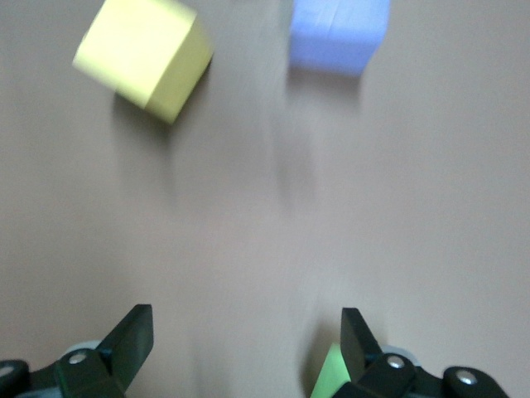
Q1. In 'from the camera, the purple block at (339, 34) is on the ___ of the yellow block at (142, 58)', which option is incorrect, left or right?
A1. left

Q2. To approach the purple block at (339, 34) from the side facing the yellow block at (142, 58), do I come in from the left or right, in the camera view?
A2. left

